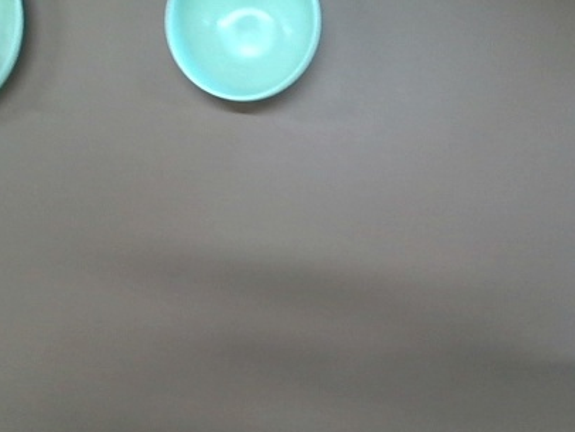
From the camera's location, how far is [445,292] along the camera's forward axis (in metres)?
0.56

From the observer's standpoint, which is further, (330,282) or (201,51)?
(330,282)

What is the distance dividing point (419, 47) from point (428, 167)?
115mm

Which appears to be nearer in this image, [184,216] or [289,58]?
[289,58]

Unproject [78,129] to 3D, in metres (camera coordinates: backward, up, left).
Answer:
(-0.550, 0.087, 0.210)

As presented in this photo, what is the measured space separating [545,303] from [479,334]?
2.90 inches

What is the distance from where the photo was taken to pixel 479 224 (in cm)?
55.4

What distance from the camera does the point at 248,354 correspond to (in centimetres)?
57.0

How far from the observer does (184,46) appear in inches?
20.03

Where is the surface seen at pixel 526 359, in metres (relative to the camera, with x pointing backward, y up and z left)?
(-0.567, -0.149, -0.247)

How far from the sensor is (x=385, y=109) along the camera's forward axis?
0.54 metres

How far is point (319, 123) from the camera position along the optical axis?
546mm

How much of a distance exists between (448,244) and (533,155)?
4.69 inches

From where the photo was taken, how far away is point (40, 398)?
0.58 metres

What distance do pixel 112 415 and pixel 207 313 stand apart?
157mm

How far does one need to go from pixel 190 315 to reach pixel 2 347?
210mm

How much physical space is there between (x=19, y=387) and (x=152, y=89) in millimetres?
350

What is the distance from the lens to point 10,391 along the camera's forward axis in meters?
0.58

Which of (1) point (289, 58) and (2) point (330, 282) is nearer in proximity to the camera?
(1) point (289, 58)

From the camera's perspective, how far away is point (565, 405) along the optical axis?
571 mm

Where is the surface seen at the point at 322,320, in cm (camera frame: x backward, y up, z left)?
(-56.6, -10.9, -3.6)
